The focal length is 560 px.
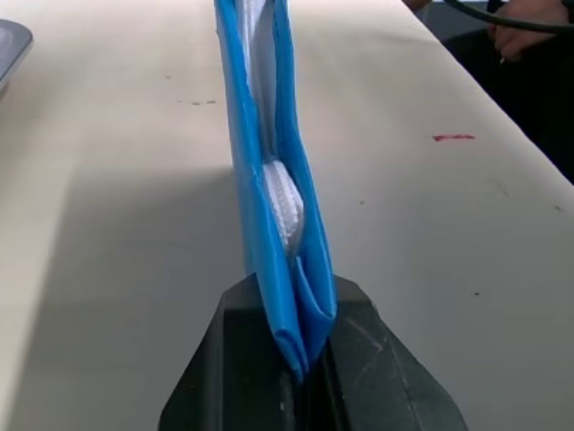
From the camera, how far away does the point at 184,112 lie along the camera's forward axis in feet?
0.926

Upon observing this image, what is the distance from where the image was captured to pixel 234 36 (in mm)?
113

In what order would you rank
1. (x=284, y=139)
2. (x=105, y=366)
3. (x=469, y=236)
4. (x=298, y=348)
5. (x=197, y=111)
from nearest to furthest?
(x=298, y=348), (x=284, y=139), (x=105, y=366), (x=469, y=236), (x=197, y=111)

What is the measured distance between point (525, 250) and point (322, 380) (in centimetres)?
16.3

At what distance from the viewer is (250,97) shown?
4.14 inches

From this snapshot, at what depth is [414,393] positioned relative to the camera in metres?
0.066

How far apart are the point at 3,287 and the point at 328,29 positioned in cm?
29.2

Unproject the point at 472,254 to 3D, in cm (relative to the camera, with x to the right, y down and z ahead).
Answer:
(6.6, 1.4, 20.4)

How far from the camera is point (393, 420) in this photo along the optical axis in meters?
0.062

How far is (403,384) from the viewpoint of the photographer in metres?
0.067

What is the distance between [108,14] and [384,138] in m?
0.246

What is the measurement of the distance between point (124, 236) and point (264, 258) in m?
0.138

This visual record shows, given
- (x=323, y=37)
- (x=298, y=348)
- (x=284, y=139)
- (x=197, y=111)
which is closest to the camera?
(x=298, y=348)

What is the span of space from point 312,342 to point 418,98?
0.259 metres

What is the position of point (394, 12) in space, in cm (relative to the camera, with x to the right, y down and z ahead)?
(8.0, -15.2, 42.8)

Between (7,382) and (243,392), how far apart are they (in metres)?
0.114

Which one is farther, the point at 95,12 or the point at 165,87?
the point at 95,12

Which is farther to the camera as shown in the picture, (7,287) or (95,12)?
(95,12)

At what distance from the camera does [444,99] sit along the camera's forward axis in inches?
12.10

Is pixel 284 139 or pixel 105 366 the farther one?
pixel 105 366

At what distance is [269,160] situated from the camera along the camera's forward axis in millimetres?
98

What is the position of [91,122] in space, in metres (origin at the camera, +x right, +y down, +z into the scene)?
(-0.097, -0.046, 0.270)

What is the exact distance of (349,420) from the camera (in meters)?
0.061
